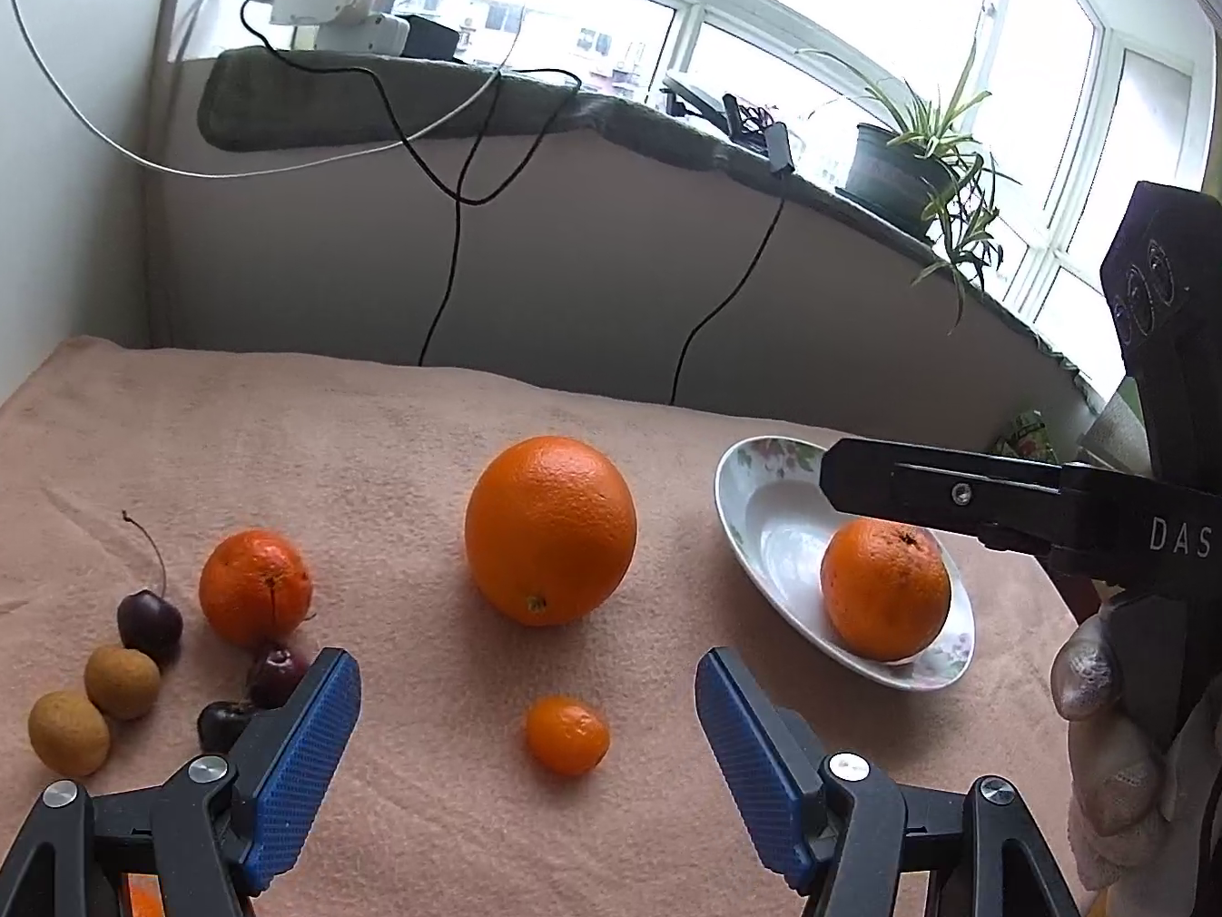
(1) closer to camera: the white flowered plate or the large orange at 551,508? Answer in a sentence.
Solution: The large orange is the nearer one.
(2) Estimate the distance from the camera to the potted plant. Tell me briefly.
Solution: Close to 415 millimeters.
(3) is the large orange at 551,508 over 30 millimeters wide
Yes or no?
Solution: yes
